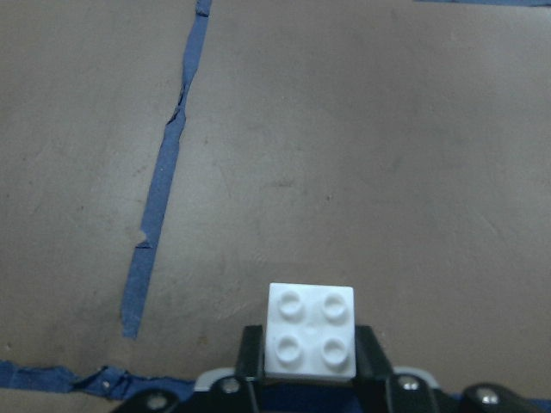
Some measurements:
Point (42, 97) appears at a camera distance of 22.4 centimetres.
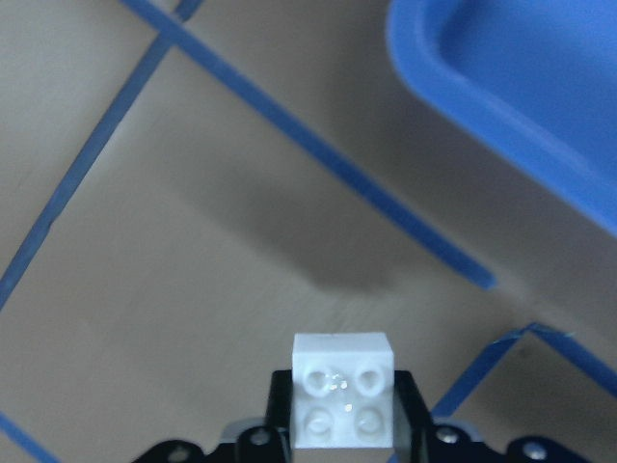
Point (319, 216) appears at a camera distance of 24.0 centimetres.
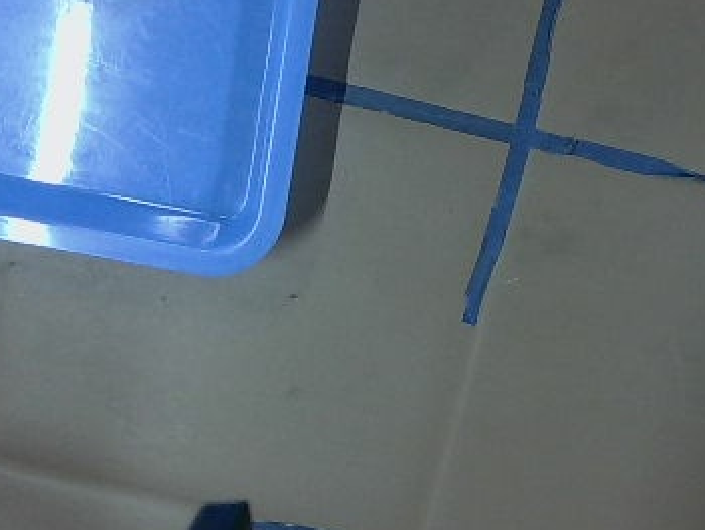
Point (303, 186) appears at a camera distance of 48.2 centimetres.
